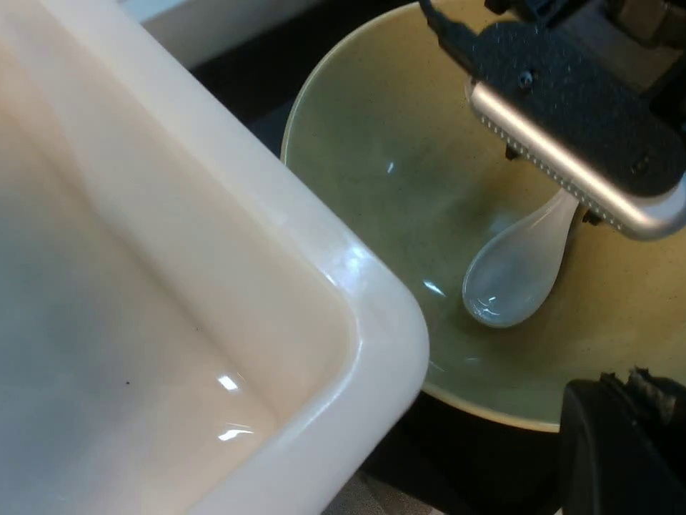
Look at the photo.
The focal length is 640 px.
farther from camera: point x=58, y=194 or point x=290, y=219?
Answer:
Point x=58, y=194.
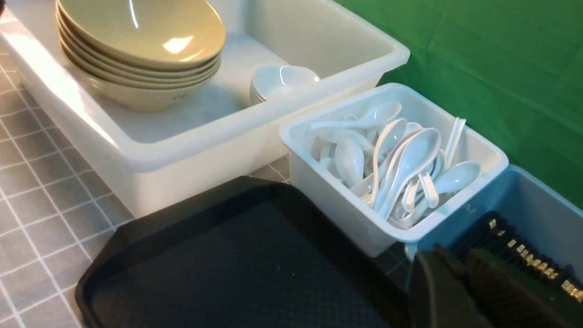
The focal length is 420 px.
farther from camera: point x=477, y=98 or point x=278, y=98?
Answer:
Point x=477, y=98.
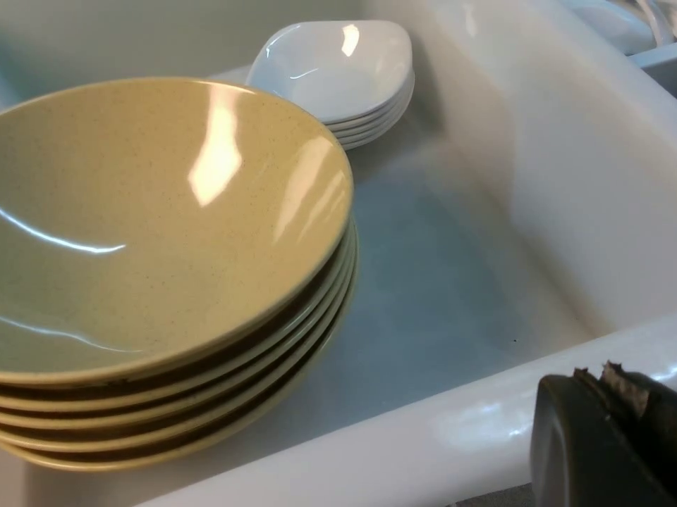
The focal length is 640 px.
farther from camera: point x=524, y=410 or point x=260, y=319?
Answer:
Point x=260, y=319.
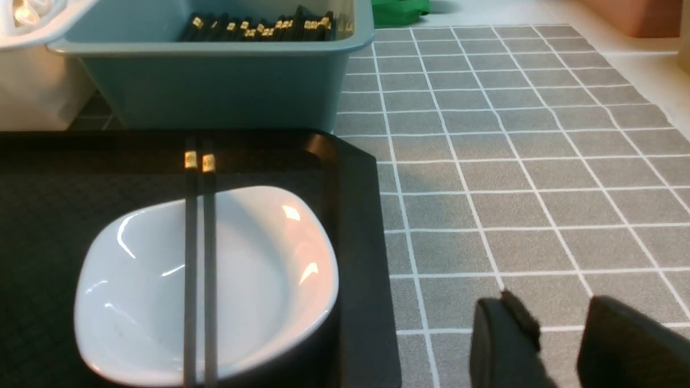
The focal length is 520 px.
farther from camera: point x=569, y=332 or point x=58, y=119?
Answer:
Point x=58, y=119.
